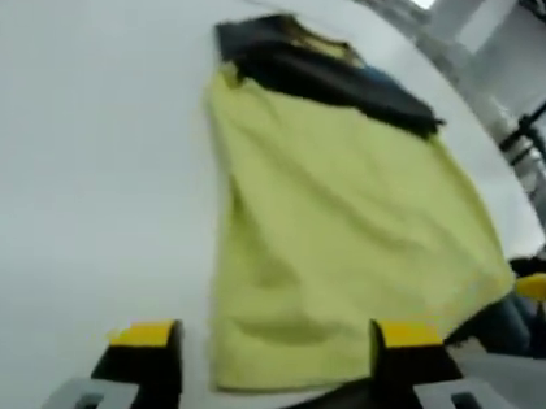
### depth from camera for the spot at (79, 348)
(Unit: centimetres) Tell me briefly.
Along the camera's viewing axis, the spot at (79, 348) is 9.3 cm out.

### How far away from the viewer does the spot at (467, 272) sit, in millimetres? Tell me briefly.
Looking through the camera, the spot at (467, 272) is about 219 mm away.

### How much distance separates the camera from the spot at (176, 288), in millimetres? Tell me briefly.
The distance from the camera to the spot at (176, 288) is 130 mm.

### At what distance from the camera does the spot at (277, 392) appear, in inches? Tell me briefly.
The spot at (277, 392) appears at a camera distance of 4.6 in.

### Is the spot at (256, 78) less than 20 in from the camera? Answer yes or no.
Yes

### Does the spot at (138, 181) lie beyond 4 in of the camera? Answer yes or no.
Yes

